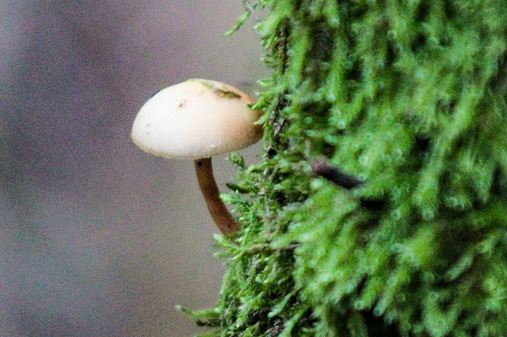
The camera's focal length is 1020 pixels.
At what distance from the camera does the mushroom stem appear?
16.1 centimeters

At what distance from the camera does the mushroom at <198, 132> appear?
14.7 centimeters

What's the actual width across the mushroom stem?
0.2 centimeters

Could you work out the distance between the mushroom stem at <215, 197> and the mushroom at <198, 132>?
1.7 centimeters

